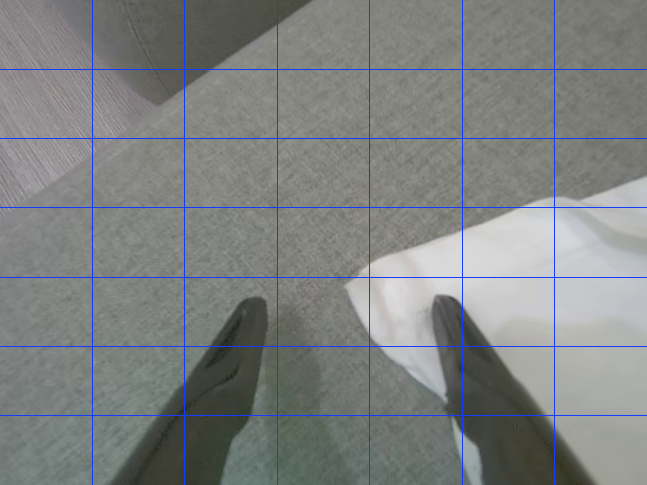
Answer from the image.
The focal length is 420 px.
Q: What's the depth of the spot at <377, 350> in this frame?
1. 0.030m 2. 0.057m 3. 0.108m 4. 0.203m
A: 3
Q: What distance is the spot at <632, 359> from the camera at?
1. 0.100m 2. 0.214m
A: 1
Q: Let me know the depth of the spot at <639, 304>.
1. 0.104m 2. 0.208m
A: 1
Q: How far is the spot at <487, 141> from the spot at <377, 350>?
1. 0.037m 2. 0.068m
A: 2
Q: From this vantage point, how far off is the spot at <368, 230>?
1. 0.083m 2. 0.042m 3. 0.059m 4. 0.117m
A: 4
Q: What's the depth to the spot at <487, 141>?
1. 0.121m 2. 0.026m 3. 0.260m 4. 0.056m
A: 1
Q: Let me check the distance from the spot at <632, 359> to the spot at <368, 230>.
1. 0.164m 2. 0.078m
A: 2
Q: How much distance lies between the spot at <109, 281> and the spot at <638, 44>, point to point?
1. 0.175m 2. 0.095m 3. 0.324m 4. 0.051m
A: 1
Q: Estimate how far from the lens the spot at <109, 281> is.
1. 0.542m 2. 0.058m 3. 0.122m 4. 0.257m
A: 3
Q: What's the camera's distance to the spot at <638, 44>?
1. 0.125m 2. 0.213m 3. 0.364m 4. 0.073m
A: 1
